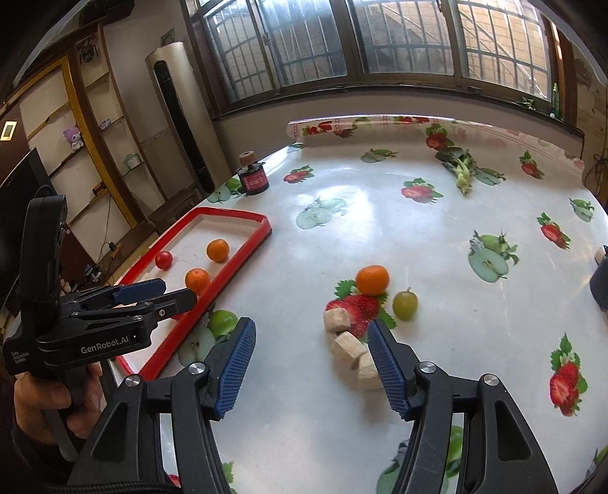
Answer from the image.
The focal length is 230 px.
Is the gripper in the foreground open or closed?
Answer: Open
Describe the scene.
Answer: A table with a shiny, fruit-patterned cover stands in a room with barred windows. On it are a red-rimmed white tray holding small round fruits, a dark bottle, and a loose orange fruit, a green fruit and some pale cubes. Black gripper jaws with blue pads are in the foreground, and a hand holds another gripper at the left.
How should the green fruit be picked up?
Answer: Gently, with a light squeeze from both sides
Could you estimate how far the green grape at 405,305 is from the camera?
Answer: Approximately 20.4 cm.
